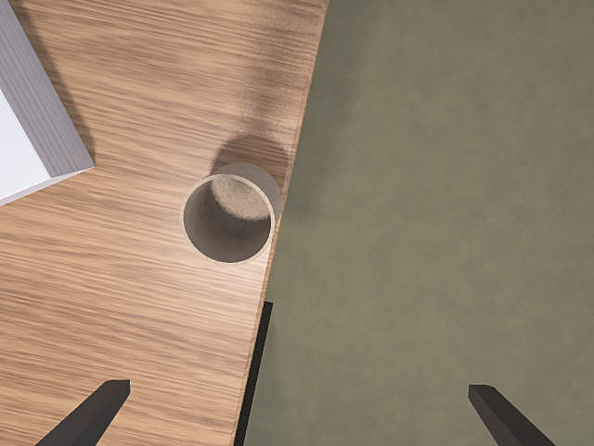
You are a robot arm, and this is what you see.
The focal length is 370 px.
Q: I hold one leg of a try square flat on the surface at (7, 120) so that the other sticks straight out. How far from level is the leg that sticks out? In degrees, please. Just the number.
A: 90
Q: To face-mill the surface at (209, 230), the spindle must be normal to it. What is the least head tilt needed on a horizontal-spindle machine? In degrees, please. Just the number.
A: 0
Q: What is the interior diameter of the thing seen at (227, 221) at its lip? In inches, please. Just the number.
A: 1.3
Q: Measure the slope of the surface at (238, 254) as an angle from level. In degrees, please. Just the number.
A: 90
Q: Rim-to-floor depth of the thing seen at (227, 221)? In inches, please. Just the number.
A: 1.1
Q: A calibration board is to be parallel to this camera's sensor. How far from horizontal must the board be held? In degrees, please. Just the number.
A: 17
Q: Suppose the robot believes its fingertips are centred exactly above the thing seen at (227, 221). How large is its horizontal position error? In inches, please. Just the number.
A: 1.5
